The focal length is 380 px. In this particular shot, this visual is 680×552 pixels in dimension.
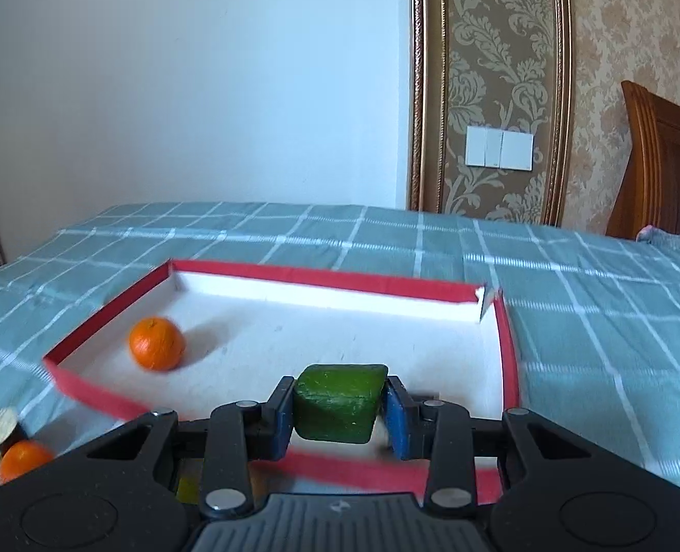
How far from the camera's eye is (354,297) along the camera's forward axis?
33.5 centimetres

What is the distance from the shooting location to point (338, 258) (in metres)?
0.45

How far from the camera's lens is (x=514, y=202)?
836 millimetres

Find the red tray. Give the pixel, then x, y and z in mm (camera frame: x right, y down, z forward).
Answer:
(506,358), at (110, 53, 232)

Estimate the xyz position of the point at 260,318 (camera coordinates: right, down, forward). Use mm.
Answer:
(-69, 36, 327)

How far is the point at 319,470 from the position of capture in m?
0.17

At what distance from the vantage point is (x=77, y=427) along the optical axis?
203 mm

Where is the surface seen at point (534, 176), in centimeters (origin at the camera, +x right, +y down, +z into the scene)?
(46.0, -24.1, 81.1)

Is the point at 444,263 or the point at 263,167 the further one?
the point at 263,167

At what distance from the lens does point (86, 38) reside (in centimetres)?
67.7

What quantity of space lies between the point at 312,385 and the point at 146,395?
0.574 ft

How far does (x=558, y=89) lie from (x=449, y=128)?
0.31m

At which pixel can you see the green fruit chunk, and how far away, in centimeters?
[341, 402], 12.1 centimeters

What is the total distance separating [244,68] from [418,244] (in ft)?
1.97

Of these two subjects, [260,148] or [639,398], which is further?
[260,148]

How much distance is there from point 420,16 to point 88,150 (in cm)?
85.0

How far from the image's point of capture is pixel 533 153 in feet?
2.59

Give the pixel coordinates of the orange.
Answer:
(157, 344)

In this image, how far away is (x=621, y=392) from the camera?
0.23 m

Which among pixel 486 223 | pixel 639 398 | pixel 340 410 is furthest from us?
pixel 486 223
